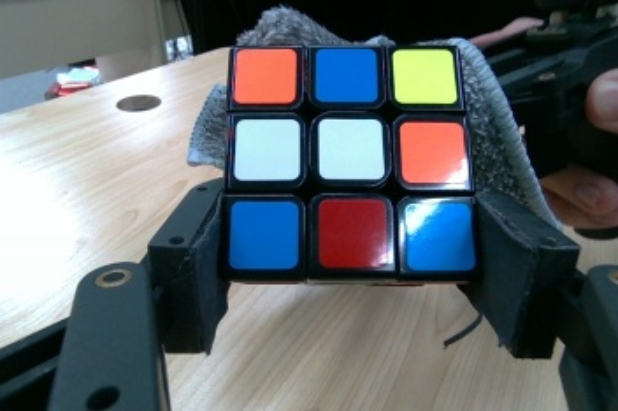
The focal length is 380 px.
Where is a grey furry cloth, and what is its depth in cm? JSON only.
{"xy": [506, 173], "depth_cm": 13.0}
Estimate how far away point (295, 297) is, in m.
0.228
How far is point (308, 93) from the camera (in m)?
0.094
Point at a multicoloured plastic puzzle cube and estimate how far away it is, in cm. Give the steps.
Pixel: (348, 202)
Edge pixels: (227, 165), (471, 165)
Apparent size = 471 - 227 = 244 px
Physical size ≈ 5.8 cm
Distance = focal length · physical size / apparent size = 380 · 5.8 / 244 = 9.0 cm
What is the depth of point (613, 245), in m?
0.282
